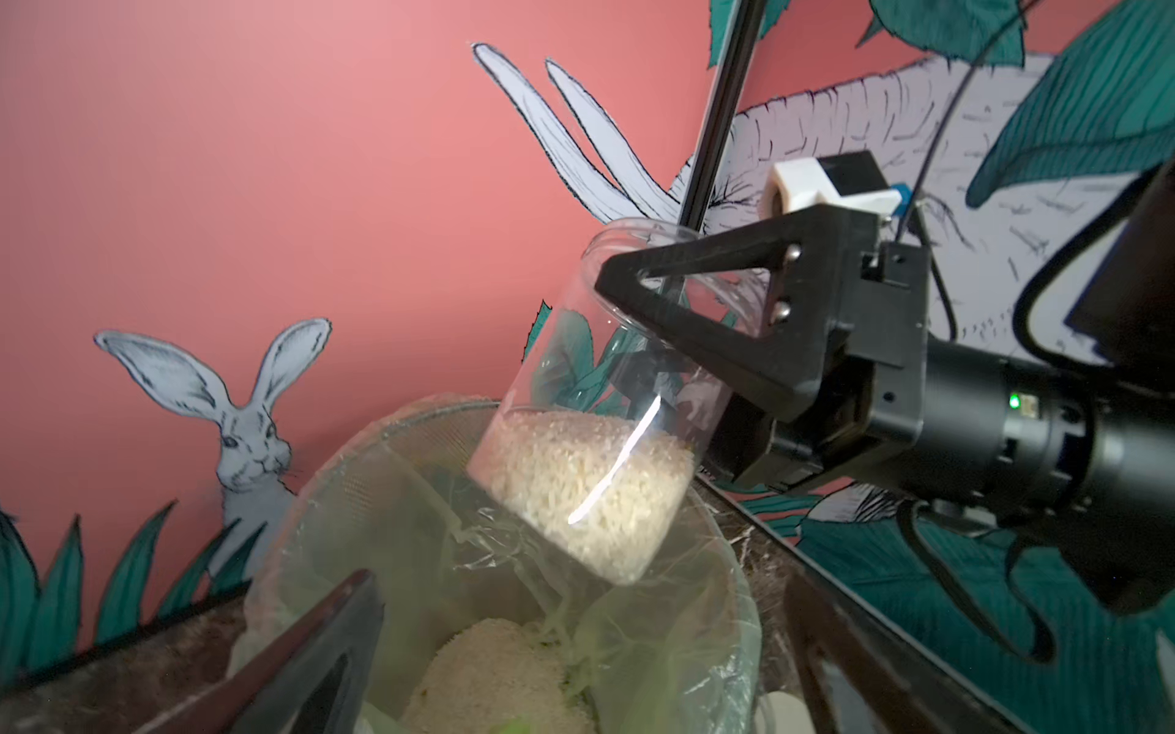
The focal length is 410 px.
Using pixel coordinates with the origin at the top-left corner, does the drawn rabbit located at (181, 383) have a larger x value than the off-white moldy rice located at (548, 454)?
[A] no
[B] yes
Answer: [A] no
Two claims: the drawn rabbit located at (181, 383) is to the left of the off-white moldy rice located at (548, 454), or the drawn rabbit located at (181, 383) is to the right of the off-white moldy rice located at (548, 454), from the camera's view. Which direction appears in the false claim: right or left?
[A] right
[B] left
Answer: [A] right
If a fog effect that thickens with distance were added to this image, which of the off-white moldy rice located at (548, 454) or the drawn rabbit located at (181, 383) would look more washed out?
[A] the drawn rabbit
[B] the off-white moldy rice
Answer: [A] the drawn rabbit
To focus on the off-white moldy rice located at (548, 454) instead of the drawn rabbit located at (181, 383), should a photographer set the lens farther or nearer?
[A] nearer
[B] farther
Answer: [A] nearer
